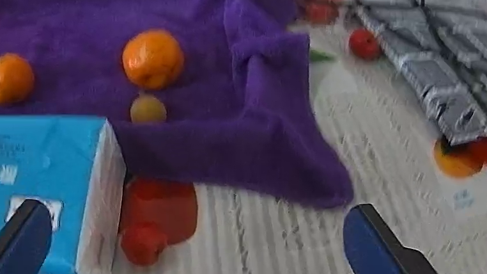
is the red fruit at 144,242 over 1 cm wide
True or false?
true

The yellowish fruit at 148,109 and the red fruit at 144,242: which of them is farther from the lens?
the yellowish fruit

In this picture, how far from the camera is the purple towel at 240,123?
22.1 cm

